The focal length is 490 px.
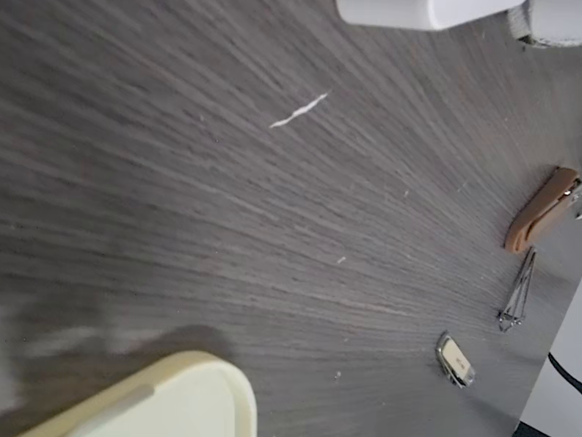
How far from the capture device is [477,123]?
9.46 inches

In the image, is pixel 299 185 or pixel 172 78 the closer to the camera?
pixel 172 78

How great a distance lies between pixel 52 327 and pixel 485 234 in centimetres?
26.7

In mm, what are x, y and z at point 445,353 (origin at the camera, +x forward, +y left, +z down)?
(308, -79, 70)

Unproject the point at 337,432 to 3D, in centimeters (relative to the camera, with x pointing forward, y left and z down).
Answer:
(22.5, -1.7, 8.6)

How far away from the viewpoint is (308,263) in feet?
0.52

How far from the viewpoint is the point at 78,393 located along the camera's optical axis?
0.09m

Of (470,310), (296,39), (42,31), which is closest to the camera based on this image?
(42,31)

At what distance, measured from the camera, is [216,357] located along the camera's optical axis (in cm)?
12.7

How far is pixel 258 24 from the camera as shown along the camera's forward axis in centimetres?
10.9

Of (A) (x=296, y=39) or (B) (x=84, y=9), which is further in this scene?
(A) (x=296, y=39)

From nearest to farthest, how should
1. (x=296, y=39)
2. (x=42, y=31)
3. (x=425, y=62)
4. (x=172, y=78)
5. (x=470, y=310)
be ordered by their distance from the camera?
(x=42, y=31)
(x=172, y=78)
(x=296, y=39)
(x=425, y=62)
(x=470, y=310)

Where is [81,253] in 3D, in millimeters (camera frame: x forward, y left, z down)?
(85, 39, 6)

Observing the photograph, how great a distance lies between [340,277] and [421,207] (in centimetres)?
5.6

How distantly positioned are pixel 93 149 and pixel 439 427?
351 mm

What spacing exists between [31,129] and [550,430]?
80.8cm

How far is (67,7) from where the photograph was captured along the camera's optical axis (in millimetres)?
71

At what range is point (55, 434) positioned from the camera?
0.291ft

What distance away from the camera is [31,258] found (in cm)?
7.6

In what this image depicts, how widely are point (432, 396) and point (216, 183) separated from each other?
26.5 cm

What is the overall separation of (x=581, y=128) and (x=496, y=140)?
183mm

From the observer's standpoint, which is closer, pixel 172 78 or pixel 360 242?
pixel 172 78

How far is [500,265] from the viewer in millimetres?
362
